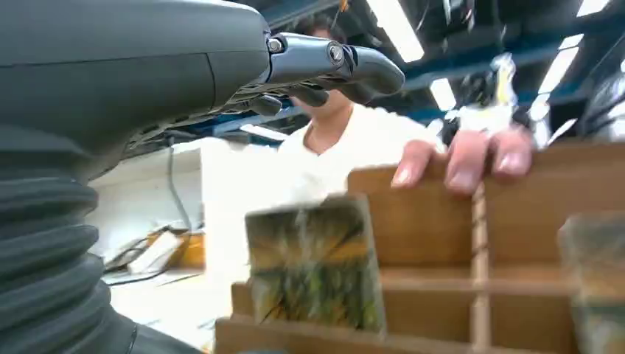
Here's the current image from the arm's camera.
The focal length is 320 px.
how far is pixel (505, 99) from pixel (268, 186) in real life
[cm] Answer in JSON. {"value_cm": 167.5}
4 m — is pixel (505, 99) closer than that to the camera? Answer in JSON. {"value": true}
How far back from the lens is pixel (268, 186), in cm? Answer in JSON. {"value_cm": 72.2}
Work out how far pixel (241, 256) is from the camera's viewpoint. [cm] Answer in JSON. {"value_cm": 63.0}
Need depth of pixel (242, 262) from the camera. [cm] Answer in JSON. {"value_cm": 63.2}
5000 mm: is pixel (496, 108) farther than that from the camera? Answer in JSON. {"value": false}
